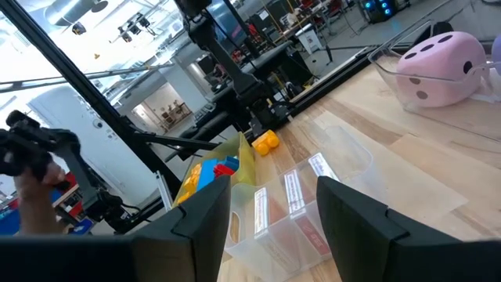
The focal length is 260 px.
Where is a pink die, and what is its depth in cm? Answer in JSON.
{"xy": [442, 58], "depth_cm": 33.6}
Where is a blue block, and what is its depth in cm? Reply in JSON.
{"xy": [209, 163], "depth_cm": 63.0}
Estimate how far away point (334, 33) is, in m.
5.03
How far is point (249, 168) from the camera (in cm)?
56.4
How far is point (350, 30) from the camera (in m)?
5.10
